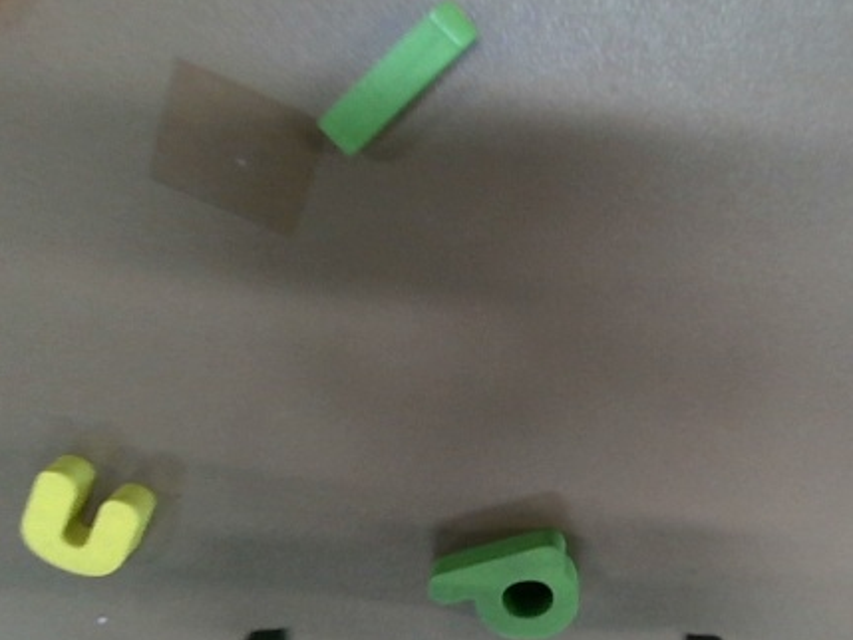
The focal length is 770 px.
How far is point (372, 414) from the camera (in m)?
0.17
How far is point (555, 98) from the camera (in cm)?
14.3
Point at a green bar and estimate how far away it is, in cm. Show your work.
Location: (444, 34)
Edges: (333, 140), (465, 14)
Apparent span = √((465 − 333)² + (140 − 14)²) = 182 px
Actual span ≈ 3.3 cm
Distance = focal length × actual span / apparent span = 770 × 3.3 / 182 = 14.0 cm
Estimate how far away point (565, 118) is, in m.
0.14
